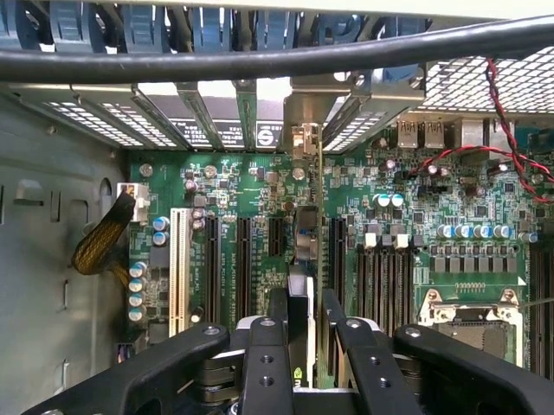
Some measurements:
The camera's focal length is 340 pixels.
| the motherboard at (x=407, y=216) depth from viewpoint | 0.23 meters |
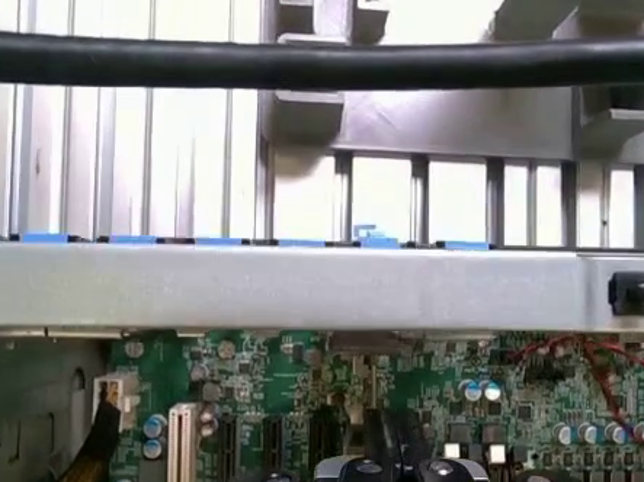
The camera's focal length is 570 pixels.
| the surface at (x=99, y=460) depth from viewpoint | 0.20 meters |
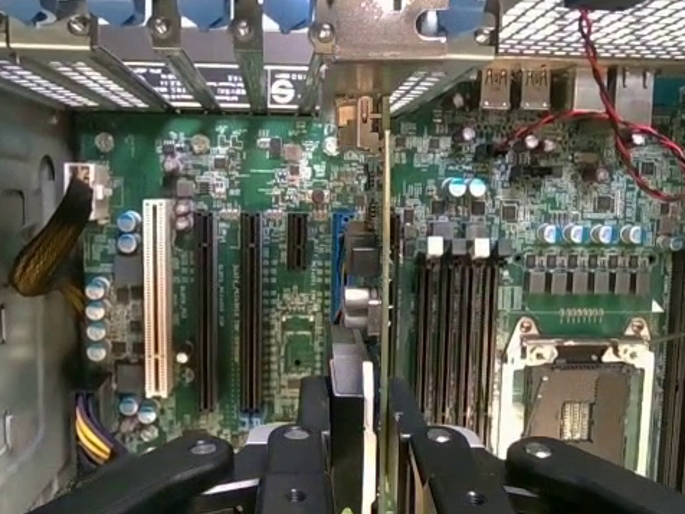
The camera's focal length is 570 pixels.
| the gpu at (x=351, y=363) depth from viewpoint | 0.15 meters |
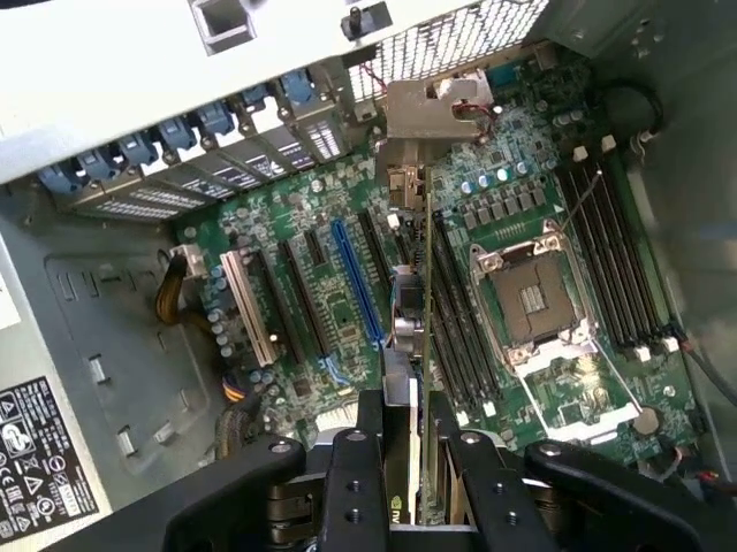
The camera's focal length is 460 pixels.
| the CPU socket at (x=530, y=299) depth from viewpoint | 0.33 meters |
